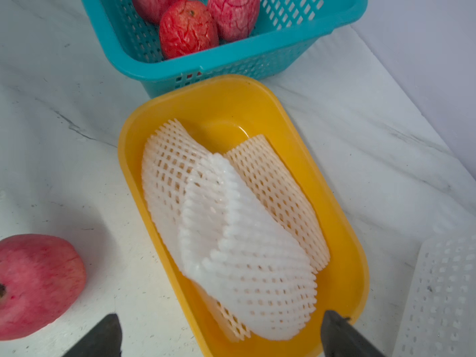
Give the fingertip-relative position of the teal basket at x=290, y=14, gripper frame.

Roughly 91 mm to the right, 154 mm up and 299 mm forward.

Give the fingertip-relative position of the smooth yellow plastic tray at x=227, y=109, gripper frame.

Roughly 9 mm to the right, 55 mm up and 214 mm forward.

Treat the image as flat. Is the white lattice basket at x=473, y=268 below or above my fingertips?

The white lattice basket at x=473, y=268 appears above the fingertips in the image.

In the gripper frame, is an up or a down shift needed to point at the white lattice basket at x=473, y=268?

To aim directly at the white lattice basket at x=473, y=268, the end effector must shift, in its own frame, down.

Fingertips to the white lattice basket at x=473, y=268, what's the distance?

Around 262 mm, I'd say.

